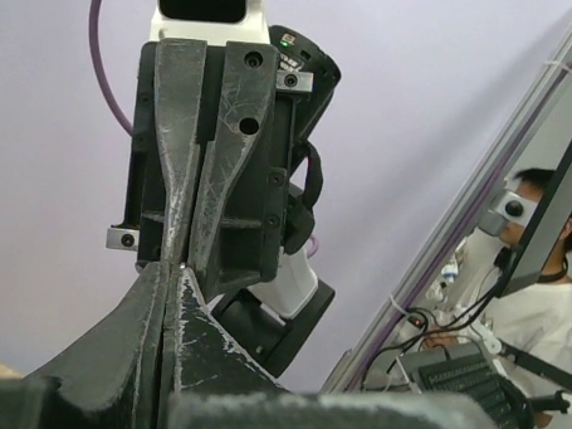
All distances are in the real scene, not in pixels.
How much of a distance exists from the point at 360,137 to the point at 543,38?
277 mm

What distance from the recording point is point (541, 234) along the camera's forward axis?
2.343 ft

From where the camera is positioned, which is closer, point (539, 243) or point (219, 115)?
point (219, 115)

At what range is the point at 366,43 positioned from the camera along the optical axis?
775 mm

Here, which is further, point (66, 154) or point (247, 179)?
point (66, 154)

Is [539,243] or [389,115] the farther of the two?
[389,115]

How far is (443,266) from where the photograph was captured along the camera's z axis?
849 mm

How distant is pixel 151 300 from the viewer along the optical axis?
0.11 metres

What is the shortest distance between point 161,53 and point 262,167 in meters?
0.06

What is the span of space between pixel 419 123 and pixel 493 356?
22.13 inches

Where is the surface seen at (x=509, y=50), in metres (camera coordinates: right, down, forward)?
(0.304, -0.227, 0.792)

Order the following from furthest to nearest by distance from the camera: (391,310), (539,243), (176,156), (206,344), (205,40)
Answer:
1. (391,310)
2. (539,243)
3. (205,40)
4. (176,156)
5. (206,344)

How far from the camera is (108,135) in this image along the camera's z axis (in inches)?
31.33

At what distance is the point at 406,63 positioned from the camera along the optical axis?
78.7 cm

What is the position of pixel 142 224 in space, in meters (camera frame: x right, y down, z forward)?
(-0.061, 0.004, 0.224)

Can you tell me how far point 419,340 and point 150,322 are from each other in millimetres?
823

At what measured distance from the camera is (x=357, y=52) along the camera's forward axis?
0.78 meters

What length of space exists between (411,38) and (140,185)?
2.087ft

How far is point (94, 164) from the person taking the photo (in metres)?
0.81

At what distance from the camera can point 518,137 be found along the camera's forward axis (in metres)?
0.80

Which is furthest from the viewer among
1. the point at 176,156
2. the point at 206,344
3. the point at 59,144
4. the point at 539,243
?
the point at 59,144

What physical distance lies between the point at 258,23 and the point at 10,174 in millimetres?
700

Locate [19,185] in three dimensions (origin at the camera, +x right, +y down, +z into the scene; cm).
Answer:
(-42.7, -4.5, 80.9)
